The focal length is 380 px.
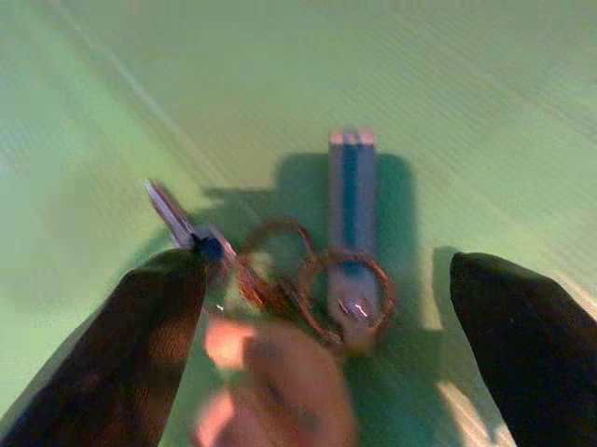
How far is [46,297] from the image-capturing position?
0.466ft

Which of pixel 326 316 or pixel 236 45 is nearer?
pixel 326 316

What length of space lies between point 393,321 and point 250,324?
0.04m

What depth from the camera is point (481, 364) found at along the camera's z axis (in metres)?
0.08

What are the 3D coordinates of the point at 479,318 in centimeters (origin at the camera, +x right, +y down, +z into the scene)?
(4.1, 2.2, 8.5)

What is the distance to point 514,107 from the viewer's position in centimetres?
14.1

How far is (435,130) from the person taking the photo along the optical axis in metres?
0.14

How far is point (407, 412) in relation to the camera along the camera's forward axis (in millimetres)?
101

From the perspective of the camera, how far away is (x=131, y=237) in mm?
144

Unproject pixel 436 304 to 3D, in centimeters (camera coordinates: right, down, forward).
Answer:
(4.0, 2.4, 11.3)

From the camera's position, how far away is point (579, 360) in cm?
6.1

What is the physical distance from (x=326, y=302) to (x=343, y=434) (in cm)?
3.7

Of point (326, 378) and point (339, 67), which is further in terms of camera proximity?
point (339, 67)

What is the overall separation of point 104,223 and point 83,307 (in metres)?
0.03

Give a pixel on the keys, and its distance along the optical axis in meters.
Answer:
[353, 186], 0.124 meters

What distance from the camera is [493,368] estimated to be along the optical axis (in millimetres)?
80

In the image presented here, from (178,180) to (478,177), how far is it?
0.367 ft
